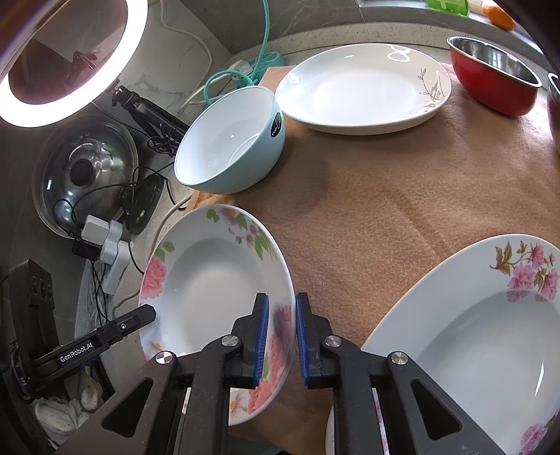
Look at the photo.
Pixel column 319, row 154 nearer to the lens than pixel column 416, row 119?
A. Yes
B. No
B
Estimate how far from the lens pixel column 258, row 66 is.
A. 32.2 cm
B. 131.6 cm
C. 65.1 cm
A
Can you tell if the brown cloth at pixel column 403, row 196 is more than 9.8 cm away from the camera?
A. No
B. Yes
B
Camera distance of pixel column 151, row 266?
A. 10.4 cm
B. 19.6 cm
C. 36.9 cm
B
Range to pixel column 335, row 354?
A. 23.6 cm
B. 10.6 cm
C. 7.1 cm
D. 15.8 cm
C
